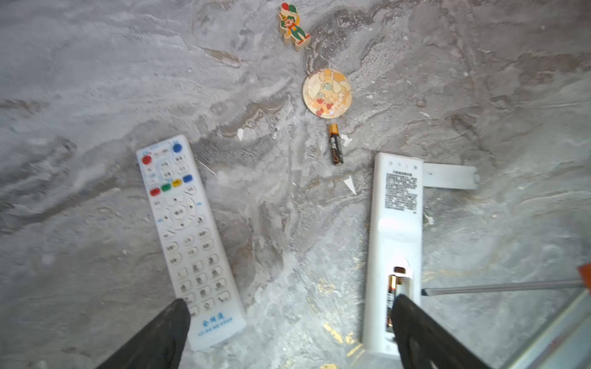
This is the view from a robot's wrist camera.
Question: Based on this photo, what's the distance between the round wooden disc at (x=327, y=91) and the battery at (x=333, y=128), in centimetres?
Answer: Around 4.4 centimeters, point to point.

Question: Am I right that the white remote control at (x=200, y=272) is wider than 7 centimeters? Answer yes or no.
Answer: No

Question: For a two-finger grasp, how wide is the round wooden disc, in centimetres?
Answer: Looks like 5.7 centimeters.

